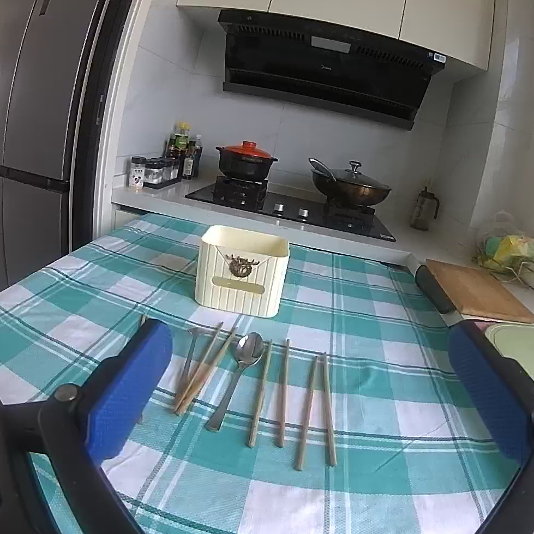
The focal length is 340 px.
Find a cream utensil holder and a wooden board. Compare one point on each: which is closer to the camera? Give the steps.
Cream utensil holder: pixel (240, 266), depth ≈ 57.5 cm
Wooden board: pixel (477, 293), depth ≈ 72.2 cm
Depths: 57.5 < 72.2
Closer: cream utensil holder
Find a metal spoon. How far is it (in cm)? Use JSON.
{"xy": [249, 349], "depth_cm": 47.7}
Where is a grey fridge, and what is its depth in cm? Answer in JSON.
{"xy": [46, 69], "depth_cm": 86.4}
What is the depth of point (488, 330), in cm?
54.1
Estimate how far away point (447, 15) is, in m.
1.053
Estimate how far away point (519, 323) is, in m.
0.609
